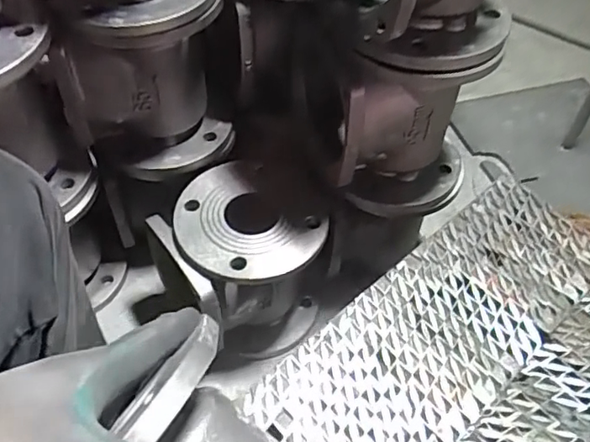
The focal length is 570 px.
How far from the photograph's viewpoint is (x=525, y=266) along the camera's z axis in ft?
2.121

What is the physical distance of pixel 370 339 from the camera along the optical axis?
0.576 meters

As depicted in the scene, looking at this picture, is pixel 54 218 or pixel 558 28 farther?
pixel 558 28

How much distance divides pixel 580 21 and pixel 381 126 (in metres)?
1.280

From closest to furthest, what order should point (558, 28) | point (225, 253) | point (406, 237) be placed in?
point (225, 253) < point (406, 237) < point (558, 28)

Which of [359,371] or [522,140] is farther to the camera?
[522,140]

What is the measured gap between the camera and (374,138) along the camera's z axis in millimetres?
610

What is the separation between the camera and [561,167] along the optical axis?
1069mm

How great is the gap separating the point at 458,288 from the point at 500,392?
0.120 meters

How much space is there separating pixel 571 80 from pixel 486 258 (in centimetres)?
82.8

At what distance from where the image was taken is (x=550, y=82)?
4.198 feet

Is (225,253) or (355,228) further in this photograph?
(355,228)

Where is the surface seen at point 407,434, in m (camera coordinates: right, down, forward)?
(0.101, 0.193, 0.519)

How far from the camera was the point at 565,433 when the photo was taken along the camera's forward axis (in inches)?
20.76

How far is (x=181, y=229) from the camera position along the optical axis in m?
0.634

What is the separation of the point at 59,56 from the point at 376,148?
33.8 cm

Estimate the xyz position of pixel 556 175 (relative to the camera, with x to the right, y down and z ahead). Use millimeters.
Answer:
(481, -84, 1053)

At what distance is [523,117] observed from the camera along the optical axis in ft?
3.780

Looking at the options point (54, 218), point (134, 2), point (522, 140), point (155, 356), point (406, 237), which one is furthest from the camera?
point (522, 140)

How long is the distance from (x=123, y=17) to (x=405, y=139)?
1.019 ft

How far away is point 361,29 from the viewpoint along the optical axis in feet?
1.710

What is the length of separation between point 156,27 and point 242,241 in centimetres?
23.9

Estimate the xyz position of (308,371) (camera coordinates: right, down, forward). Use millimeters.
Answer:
(13, 143, 545)
